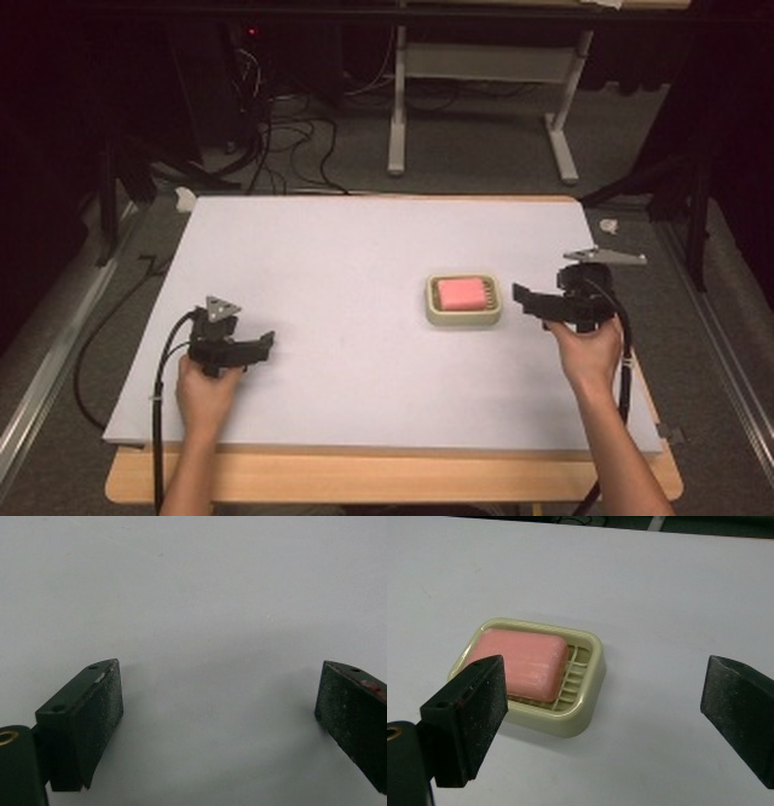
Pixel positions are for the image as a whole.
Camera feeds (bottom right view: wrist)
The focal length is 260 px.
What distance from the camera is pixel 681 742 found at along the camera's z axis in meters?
0.197

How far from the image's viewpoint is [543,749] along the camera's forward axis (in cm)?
20.8

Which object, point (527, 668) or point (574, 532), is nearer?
point (527, 668)

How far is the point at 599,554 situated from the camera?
1.114ft

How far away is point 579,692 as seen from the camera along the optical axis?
19.5 cm

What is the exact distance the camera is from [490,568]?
35.5cm

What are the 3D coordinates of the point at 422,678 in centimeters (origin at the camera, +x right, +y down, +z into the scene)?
(-16.0, 1.8, 26.6)

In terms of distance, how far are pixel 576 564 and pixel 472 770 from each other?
30.4 centimetres

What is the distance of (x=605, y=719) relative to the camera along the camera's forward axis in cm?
21.5

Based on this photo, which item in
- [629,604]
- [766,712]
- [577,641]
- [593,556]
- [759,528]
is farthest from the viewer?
[759,528]

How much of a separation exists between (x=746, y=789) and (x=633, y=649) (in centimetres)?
13.8

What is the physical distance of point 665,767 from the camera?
18.9 centimetres

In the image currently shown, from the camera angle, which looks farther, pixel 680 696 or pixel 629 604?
pixel 629 604

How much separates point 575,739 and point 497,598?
0.656ft

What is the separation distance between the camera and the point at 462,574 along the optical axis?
0.357m

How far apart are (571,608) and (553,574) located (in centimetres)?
6.7

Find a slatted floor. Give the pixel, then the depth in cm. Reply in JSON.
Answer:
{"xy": [572, 678], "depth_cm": 22.2}

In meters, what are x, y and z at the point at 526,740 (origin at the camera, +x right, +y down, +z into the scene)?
(-0.044, 0.064, 0.214)
